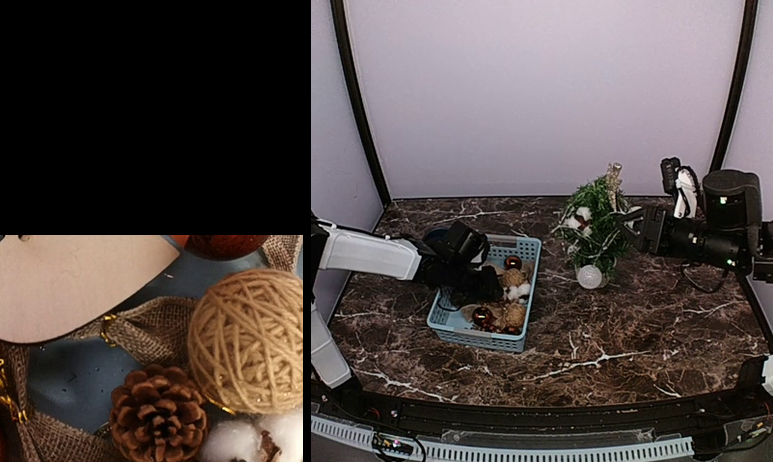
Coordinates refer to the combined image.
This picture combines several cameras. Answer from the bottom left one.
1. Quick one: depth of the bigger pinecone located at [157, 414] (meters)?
0.087 m.
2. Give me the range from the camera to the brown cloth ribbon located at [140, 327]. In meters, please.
0.105 m.
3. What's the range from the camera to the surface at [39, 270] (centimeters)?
8.4 cm.
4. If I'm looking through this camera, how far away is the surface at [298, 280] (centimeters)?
8.2 cm.
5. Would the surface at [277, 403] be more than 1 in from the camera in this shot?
Yes.
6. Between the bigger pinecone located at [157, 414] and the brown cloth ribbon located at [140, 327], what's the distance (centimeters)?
3.4 cm.
